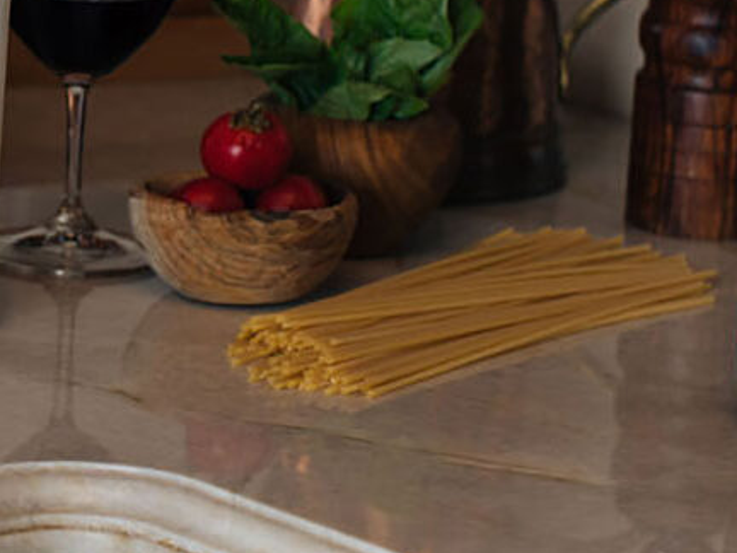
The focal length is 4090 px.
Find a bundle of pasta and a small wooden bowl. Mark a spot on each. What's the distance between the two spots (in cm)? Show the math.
Bundle of pasta: pixel (464, 311), depth: about 172.5 cm
Small wooden bowl: pixel (239, 244), depth: about 171.4 cm
Difference across the image: about 10.0 cm
Depth difference = 172.5 - 171.4 = 1.1 cm
Straight-line distance = sqrt(difference across the image^2 + depth difference^2) = sqrt(10.0^2 + 1.1^2) = 10.1 cm
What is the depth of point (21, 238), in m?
1.81
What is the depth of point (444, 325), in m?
1.71
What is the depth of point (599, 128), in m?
2.10
